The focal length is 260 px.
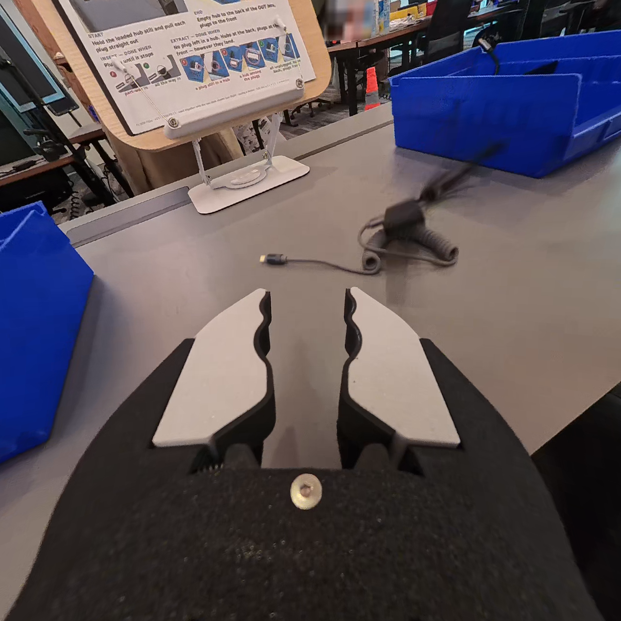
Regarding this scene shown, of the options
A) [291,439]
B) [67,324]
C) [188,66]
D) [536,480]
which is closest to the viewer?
[536,480]

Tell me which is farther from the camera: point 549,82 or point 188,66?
point 188,66

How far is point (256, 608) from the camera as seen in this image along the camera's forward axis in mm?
37

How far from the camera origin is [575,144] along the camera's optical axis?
0.29 meters

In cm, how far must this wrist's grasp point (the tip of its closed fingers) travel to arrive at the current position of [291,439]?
10.0

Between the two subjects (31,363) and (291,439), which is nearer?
(291,439)

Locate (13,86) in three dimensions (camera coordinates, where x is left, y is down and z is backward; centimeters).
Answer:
(137.9, -103.7, -120.8)

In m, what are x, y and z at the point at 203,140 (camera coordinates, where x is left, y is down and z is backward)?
(0.596, -0.945, -1.452)

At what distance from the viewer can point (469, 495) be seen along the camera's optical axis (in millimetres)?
52

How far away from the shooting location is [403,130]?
18.14 inches

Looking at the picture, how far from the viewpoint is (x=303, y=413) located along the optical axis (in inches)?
7.15

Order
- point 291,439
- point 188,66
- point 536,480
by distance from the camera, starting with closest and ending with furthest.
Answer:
point 536,480 < point 291,439 < point 188,66

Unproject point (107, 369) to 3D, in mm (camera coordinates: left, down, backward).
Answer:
(192, 56, -247)

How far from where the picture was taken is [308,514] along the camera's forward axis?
0.151ft

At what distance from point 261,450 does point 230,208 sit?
406 mm

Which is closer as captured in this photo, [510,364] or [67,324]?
[510,364]

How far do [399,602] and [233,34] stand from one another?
544 mm

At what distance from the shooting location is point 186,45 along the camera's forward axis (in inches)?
13.51

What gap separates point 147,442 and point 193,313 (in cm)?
23.7

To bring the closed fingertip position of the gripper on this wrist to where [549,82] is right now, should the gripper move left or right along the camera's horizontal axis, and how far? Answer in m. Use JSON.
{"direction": "right", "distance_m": 0.246}

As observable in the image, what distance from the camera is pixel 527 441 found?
14.7 cm

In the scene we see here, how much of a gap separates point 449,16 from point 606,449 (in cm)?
324.3

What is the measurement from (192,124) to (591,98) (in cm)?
56.9

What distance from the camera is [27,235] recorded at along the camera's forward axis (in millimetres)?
269

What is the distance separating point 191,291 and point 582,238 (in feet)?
1.32

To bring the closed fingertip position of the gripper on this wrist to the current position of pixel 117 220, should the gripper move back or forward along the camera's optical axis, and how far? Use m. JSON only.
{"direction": "forward", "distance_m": 0.373}

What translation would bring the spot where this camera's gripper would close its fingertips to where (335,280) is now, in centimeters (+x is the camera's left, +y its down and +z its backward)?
(-2.7, -2.1, -12.7)
